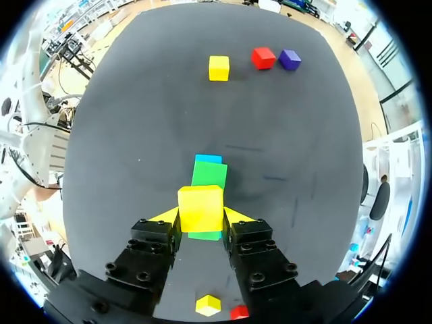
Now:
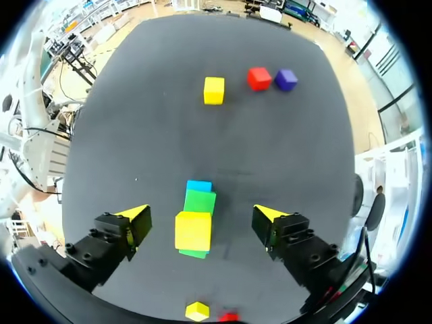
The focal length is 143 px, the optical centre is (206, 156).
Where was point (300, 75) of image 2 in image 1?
[303, 56]
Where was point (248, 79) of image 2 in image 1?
[253, 58]
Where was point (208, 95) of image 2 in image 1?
[214, 72]
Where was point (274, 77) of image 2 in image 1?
[278, 56]
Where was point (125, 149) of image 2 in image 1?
[129, 130]
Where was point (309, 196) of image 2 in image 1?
[320, 175]
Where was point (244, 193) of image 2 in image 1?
[255, 169]
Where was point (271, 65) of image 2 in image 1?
[273, 46]
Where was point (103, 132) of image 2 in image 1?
[106, 117]
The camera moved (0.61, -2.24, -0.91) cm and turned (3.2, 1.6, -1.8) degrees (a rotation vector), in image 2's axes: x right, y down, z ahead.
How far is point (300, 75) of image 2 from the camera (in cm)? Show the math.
In image 1: (303, 56)
Lens distortion: too large to triangulate
Estimated depth ≈ 23.6 cm
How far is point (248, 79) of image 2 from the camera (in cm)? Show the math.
In image 1: (253, 58)
Lens distortion: too large to triangulate
Estimated depth ≈ 22.6 cm
